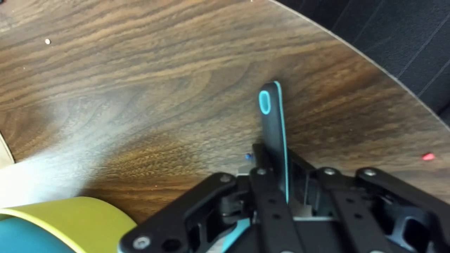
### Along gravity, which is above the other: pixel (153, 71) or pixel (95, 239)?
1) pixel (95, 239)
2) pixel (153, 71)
1) pixel (95, 239)

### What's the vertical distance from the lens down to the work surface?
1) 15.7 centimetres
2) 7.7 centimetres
1) 15.7 centimetres

